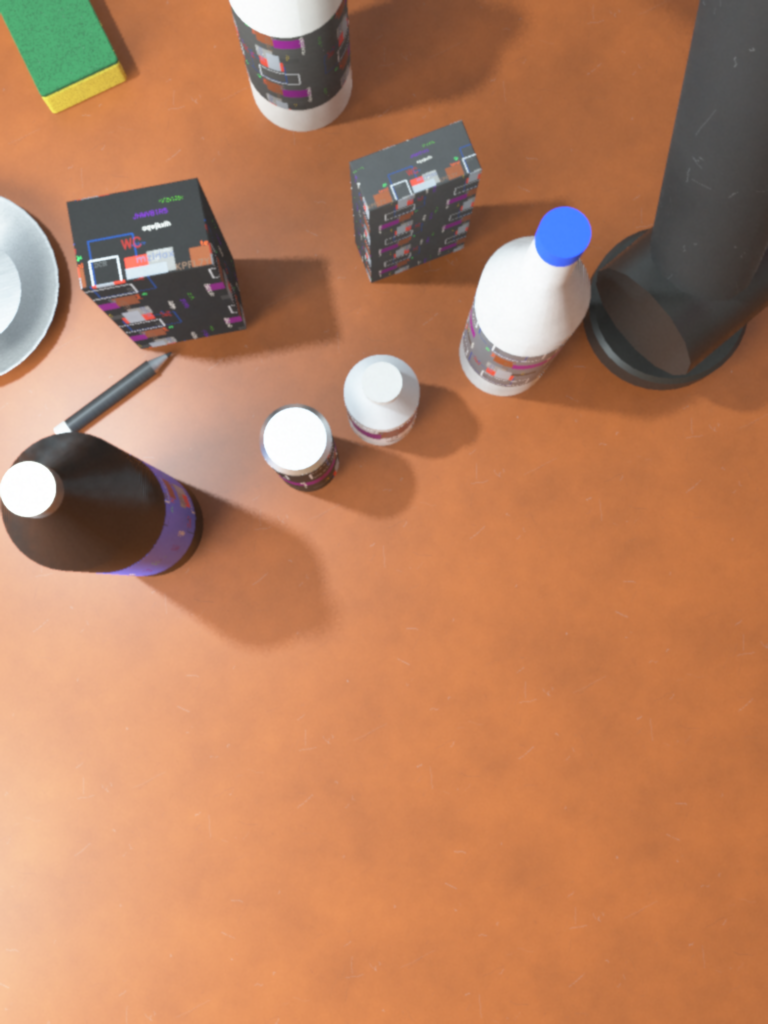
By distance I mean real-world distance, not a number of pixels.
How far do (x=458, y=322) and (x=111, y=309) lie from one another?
0.969 feet

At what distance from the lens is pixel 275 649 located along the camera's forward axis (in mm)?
876

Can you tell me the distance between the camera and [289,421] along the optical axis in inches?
29.75

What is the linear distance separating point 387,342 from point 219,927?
511 millimetres

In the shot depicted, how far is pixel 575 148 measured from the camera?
91.0cm

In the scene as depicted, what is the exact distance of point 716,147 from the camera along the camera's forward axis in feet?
1.890

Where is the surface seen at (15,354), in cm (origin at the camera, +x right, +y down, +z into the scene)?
(-31.1, -13.3, 87.7)

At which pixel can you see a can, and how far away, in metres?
[300,447], 0.754 metres

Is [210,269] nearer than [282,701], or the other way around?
[210,269]

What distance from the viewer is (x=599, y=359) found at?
89.0 cm

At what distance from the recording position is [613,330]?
0.862 metres

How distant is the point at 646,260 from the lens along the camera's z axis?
75.1 cm

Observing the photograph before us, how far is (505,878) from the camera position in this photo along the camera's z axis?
86.2 cm

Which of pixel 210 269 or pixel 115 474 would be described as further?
pixel 210 269

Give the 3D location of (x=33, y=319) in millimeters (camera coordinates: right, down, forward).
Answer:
(-298, -164, 883)

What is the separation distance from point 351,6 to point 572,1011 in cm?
88.1

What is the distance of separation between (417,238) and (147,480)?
0.998 feet

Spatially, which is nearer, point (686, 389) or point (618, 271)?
point (618, 271)
